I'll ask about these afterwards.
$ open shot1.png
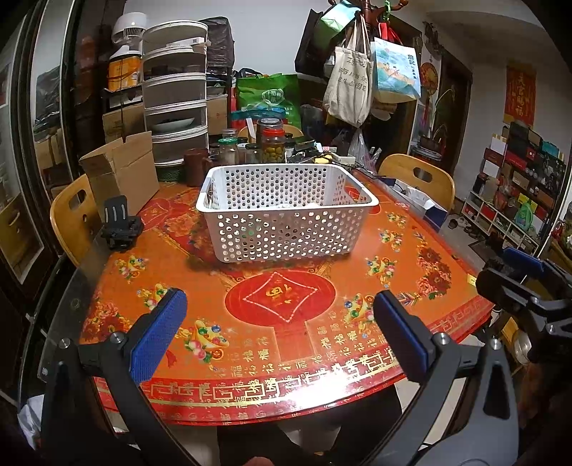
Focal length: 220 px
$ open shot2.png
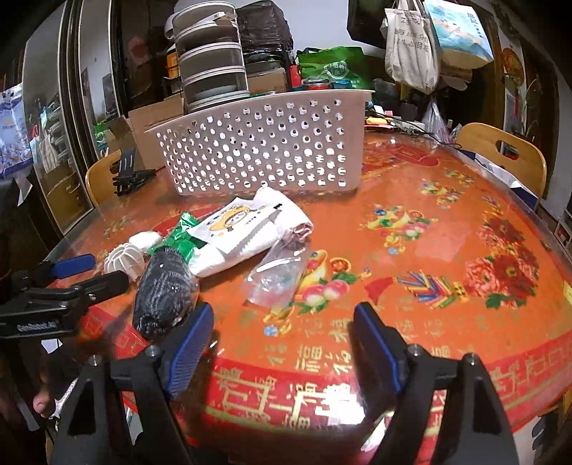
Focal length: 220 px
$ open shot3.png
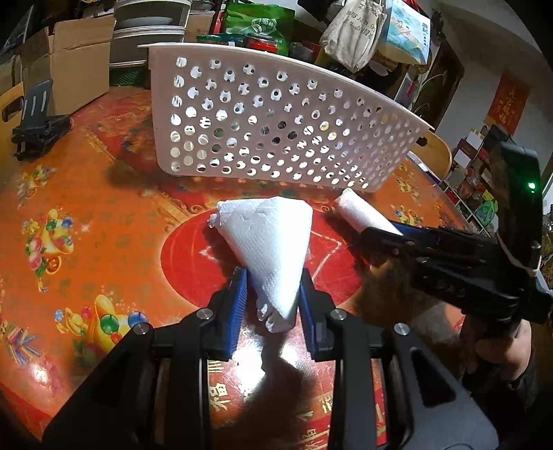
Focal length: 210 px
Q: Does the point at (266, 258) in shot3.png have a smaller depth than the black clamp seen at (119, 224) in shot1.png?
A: Yes
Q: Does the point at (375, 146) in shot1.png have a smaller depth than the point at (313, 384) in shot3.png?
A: No
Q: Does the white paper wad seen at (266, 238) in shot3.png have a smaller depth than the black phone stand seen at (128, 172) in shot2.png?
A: Yes
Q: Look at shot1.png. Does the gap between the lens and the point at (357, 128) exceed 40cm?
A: Yes
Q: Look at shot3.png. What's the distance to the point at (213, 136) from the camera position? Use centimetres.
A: 15.5cm
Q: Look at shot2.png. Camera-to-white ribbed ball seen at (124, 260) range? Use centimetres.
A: 16.2cm
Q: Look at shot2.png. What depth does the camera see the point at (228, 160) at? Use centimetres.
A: 24.6cm
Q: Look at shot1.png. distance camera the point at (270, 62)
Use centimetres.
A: 128.6cm
